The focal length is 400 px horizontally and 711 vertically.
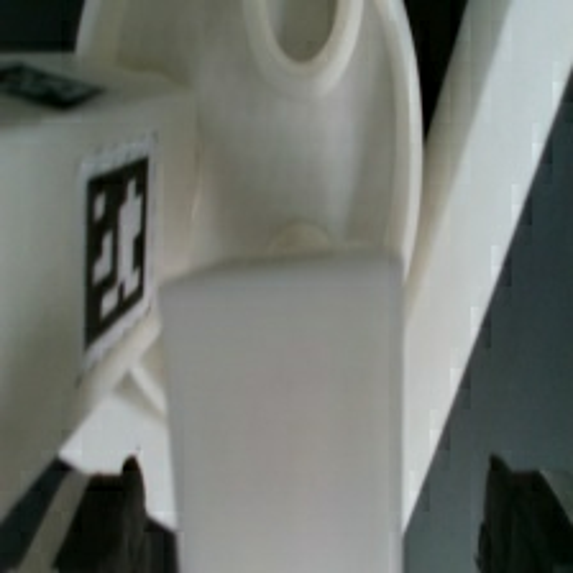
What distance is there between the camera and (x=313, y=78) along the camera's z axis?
0.404ft

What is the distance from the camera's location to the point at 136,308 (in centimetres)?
9.7

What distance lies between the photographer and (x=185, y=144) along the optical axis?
4.37 inches

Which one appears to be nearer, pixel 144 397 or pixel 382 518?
pixel 382 518

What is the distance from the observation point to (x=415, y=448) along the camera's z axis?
0.132 m

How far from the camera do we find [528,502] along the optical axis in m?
0.072

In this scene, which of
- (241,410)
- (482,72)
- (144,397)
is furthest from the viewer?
(144,397)

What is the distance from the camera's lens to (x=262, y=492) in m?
0.065

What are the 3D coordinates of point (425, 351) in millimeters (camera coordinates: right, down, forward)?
(42, 12, 126)

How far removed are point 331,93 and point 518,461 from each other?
116 mm

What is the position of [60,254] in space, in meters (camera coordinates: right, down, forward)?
(-0.040, -0.003, 0.070)

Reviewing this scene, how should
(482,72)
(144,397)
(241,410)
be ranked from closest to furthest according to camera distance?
(241,410)
(482,72)
(144,397)

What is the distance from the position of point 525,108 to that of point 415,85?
3.0 cm

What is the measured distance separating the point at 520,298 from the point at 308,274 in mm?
127

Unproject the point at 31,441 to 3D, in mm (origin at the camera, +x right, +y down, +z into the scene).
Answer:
(-45, 16, 71)

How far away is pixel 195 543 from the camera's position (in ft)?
0.219

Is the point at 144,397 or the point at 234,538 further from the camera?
the point at 144,397

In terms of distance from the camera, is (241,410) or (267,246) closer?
(241,410)

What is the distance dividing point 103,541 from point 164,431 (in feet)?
0.219

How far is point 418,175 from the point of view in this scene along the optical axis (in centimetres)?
11.8

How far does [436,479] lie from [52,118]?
0.513 ft

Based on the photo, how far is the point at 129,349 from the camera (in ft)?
0.319

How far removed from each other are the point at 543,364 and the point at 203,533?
0.146 meters
